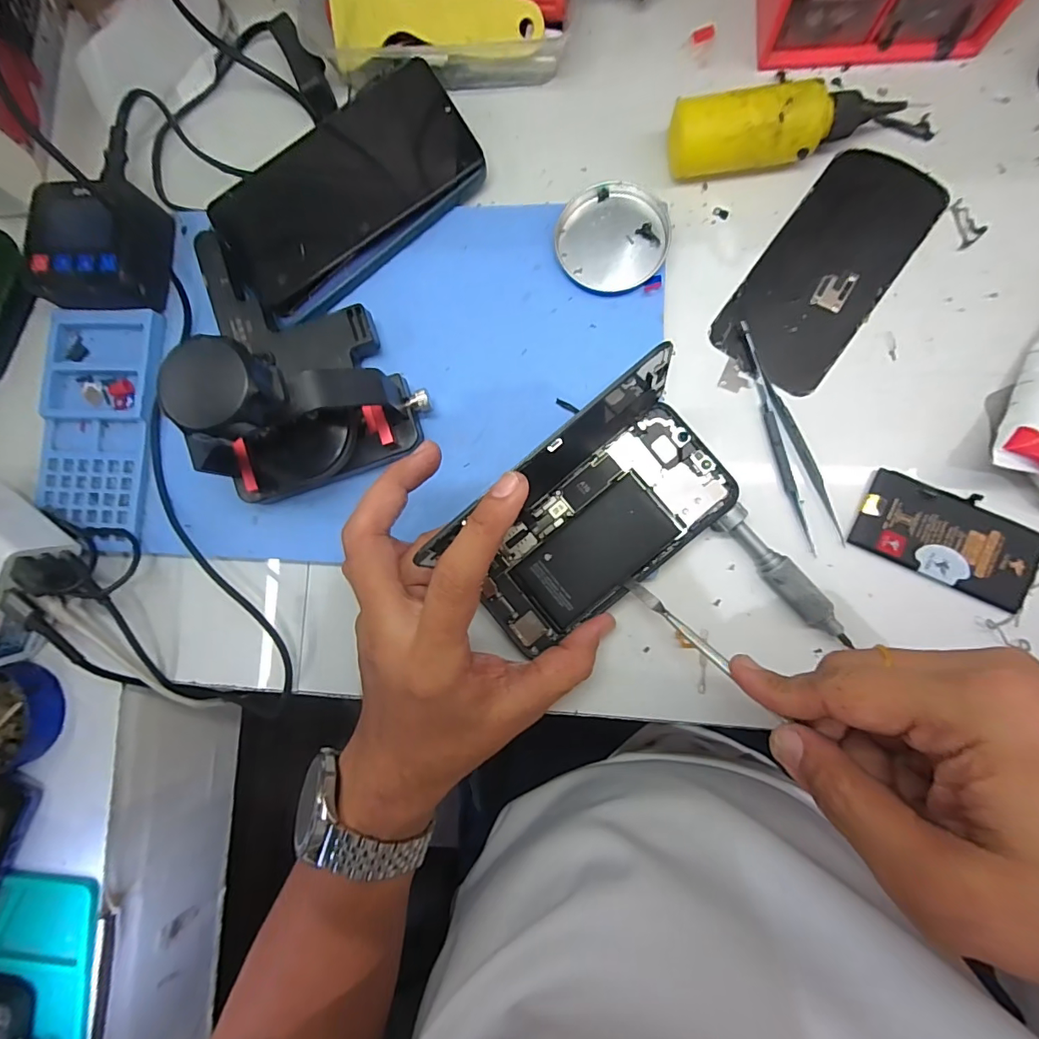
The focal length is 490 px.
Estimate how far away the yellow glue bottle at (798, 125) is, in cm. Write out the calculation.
Edges: (667, 144), (907, 102)
Actual size across the line of sight ≈ 13.6 cm
Size in pixels = √((907 − 667)² + (144 − 102)²) = 244 px
Depth = focal length × actual size ÷ size in pixels = 490 × 13.6 ÷ 244 = 27.3 cm
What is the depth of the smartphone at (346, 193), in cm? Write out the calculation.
Edges: (232, 284), (459, 112)
Actual size across the line of sight ≈ 17.4 cm
Size in pixels = √((459 − 232)² + (284 − 112)²) = 285 px
Depth = focal length × actual size ÷ size in pixels = 490 × 17.4 ÷ 285 = 29.9 cm
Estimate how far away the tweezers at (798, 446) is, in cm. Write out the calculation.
Edges: (741, 322), (841, 542)
Actual size across the line of sight ≈ 13.4 cm
Size in pixels = √((841 − 741)² + (542 − 322)²) = 242 px
Depth = focal length × actual size ÷ size in pixels = 490 × 13.4 ÷ 242 = 27.1 cm
